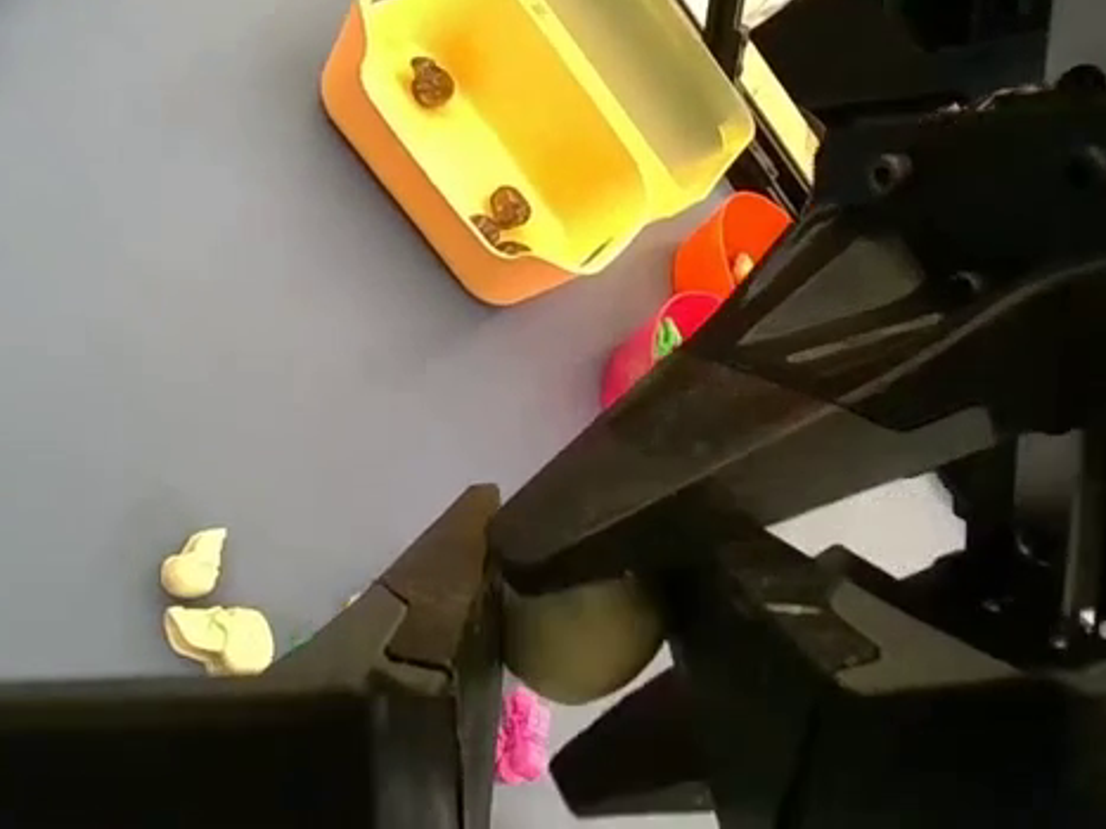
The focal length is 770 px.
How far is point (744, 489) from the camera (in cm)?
7.8
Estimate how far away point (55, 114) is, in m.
0.267
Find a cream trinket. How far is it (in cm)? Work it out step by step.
Location: (574, 635)
Edges: (504, 647), (665, 634)
Size in the image = √((665 − 504)² + (647 − 634)²) = 162 px
Real size ≈ 1.8 cm
Distance from the camera = focal length × real size ÷ size in the image = 770 × 1.8 ÷ 162 = 8.6 cm
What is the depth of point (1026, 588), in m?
0.119
